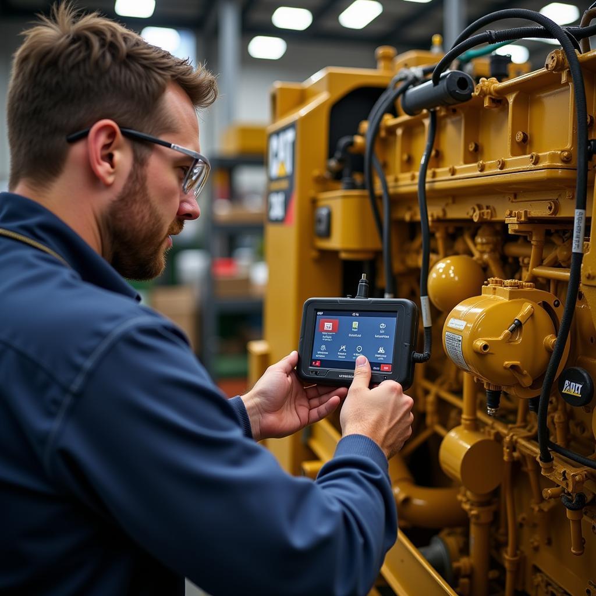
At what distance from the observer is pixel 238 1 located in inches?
267

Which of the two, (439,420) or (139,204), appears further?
(439,420)

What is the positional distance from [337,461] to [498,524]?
3.60ft

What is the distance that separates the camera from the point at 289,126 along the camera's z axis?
2436 mm

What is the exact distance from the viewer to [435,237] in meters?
1.91

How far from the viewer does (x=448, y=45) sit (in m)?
6.47

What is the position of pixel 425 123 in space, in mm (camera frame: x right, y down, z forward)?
(359, -491, 1730)

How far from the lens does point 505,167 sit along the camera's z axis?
4.28 ft

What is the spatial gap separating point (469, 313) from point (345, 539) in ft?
2.04

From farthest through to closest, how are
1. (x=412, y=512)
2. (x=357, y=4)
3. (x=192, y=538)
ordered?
(x=357, y=4), (x=412, y=512), (x=192, y=538)

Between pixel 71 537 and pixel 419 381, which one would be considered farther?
pixel 419 381

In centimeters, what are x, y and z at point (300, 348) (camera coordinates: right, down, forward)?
(0, 12, 141)

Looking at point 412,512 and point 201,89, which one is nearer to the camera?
point 201,89

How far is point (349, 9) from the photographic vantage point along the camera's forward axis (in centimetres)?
746

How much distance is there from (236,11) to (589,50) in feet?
21.0

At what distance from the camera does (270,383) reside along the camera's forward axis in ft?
4.33

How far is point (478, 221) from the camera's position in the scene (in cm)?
153

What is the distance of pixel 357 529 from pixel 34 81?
80 cm

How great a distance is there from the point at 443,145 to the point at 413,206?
251 millimetres

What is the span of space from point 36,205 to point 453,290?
3.33ft

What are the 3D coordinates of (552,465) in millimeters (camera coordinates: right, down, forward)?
(528, 348, 1280)

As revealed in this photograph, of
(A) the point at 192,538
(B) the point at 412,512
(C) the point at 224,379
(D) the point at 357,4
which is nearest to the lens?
(A) the point at 192,538

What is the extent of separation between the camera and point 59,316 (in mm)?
755
